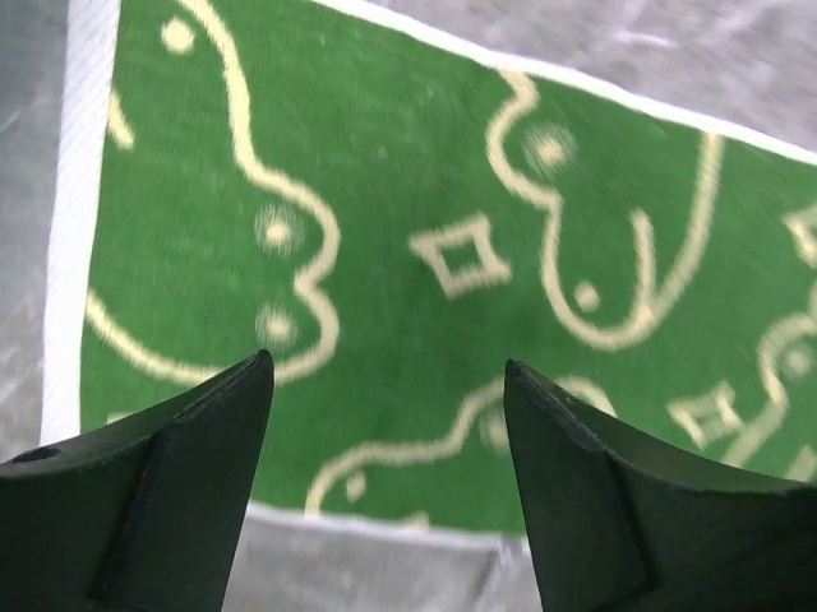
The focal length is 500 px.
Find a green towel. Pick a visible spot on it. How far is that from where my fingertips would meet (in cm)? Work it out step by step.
Where the fingertips would meet: pixel (386, 368), depth: about 14.9 cm
Green towel: pixel (383, 191), depth: about 21.9 cm
Ahead = object depth - fingertip depth = 21.9 - 14.9 = 7.0 cm
Right of the fingertips: about -0.4 cm
Down from the fingertips: about -6.9 cm
Straight-line distance = sqrt(ahead^2 + right^2 + down^2) = sqrt(7.0^2 + (-0.4)^2 + (-6.9)^2) = 9.8 cm
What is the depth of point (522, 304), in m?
0.240
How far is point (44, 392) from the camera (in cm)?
22.2
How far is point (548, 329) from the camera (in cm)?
24.5
